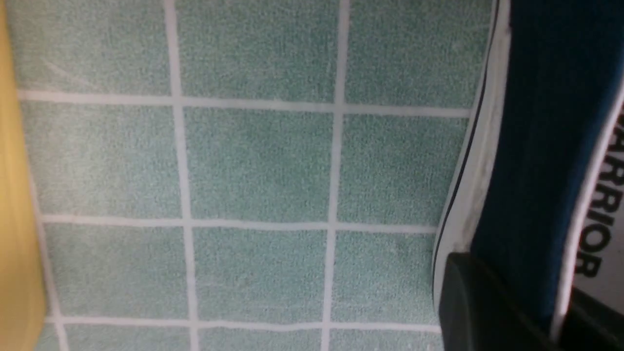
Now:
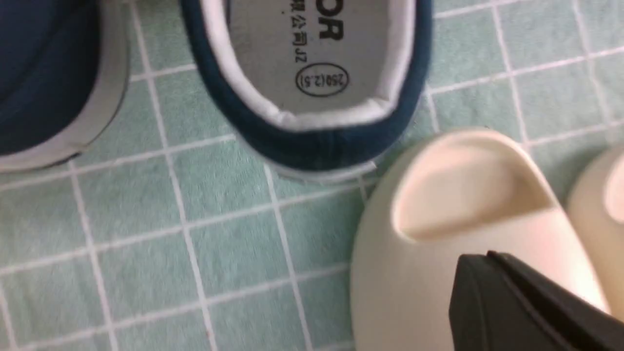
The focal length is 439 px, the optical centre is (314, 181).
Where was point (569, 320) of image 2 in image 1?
on the gripper
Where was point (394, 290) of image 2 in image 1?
out of view
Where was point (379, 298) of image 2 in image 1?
out of view
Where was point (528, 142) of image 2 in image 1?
out of view
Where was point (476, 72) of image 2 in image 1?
out of view
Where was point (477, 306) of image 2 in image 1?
on the gripper
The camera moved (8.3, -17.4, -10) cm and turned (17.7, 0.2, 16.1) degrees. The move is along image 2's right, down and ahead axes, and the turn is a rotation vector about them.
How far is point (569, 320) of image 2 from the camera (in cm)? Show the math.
Match in image 1: it moves with the camera, so can't triangulate
Estimated depth ≈ 8.5 cm
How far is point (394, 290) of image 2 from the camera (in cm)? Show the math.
Match in image 1: out of view, so can't triangulate
Estimated depth ≈ 20.0 cm
